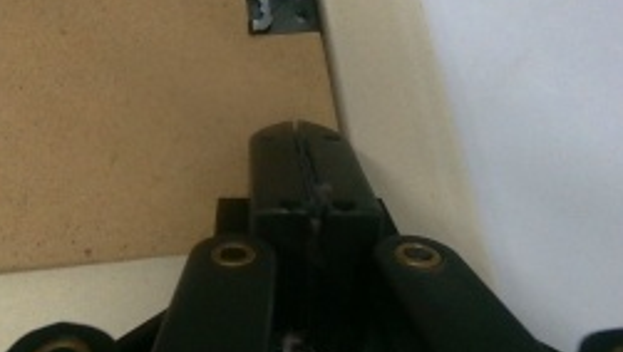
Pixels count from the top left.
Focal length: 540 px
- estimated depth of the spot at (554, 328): 0.13 m
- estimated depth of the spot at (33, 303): 0.10 m
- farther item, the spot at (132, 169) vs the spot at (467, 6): the spot at (467, 6)
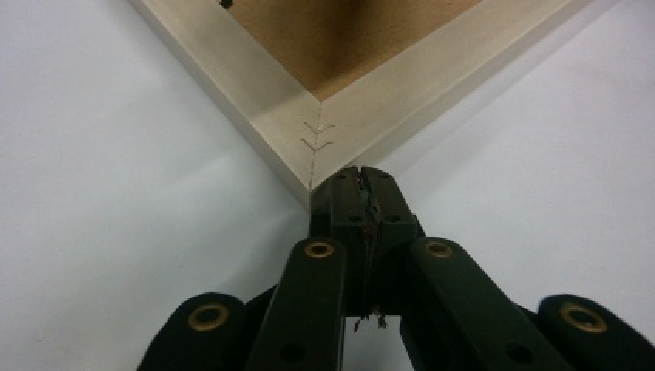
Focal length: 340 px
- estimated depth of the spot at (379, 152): 0.10 m
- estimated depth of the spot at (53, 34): 0.15 m
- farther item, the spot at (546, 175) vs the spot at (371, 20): the spot at (371, 20)
